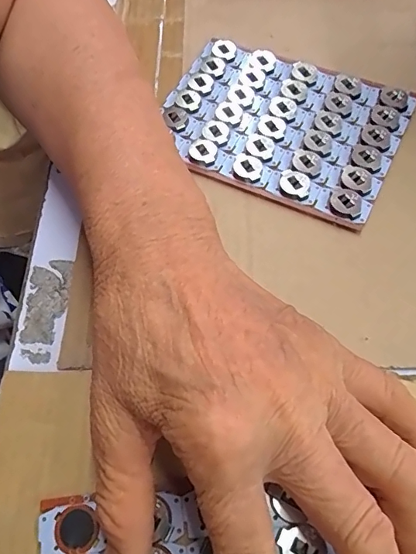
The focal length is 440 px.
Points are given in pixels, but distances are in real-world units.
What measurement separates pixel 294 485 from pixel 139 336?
2.82 inches

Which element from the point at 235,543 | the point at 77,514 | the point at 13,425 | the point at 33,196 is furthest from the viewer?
the point at 33,196

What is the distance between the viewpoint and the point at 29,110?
0.243m

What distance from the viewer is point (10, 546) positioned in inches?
7.15

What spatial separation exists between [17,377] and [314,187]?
0.189 meters

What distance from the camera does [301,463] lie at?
5.66 inches

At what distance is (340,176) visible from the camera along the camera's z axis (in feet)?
0.848

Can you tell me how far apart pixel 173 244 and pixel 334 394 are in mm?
82

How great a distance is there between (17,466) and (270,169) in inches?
8.00

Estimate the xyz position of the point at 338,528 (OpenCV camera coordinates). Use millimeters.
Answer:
(41, 79, 141)

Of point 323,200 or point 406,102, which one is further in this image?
point 406,102

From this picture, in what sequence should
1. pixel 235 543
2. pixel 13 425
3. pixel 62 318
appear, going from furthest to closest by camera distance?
pixel 62 318
pixel 13 425
pixel 235 543

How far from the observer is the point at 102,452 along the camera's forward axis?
0.166 meters

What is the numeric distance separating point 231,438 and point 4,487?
0.121 m

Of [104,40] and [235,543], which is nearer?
[235,543]

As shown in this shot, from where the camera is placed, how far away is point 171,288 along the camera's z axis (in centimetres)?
16.5

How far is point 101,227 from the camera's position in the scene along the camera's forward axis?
17.9 centimetres

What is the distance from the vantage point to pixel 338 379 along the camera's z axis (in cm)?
16.6

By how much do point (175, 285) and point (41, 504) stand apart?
0.112 meters

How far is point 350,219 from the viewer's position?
0.245 meters

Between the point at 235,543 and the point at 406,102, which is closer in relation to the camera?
the point at 235,543

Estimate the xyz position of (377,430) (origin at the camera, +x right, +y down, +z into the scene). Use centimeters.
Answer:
(5.8, 5.3, 15.4)

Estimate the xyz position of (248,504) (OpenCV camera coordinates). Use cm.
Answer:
(1.3, 7.3, 14.2)
